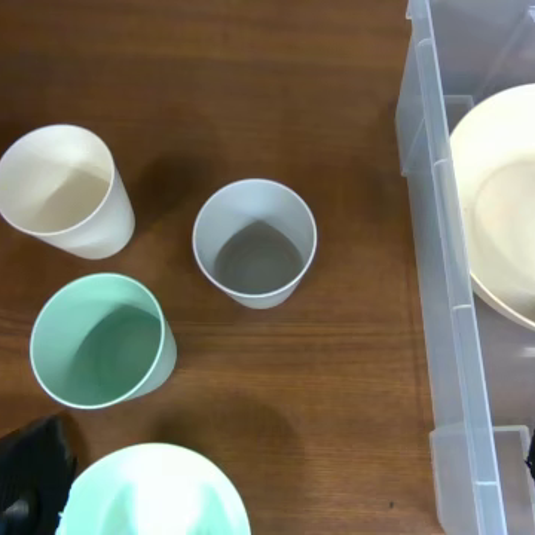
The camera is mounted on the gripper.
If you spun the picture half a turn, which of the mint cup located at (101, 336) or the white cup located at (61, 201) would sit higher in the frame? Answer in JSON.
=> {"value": "the mint cup"}
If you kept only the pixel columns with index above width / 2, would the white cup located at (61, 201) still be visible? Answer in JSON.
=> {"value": "no"}
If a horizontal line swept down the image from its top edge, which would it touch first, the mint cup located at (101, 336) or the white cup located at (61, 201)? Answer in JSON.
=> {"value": "the white cup"}
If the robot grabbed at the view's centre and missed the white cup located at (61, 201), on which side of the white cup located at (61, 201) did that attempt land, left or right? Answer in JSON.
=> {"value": "right"}
